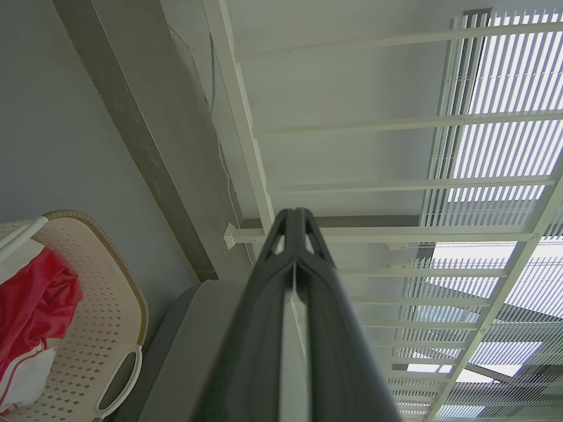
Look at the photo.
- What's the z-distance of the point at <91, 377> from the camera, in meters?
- 0.445 m
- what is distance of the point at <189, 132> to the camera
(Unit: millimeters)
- 799 mm
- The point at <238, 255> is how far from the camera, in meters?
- 1.147 m
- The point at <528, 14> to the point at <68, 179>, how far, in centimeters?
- 112.9 cm
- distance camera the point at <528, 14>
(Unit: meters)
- 0.678 m
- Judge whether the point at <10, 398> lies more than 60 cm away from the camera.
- No
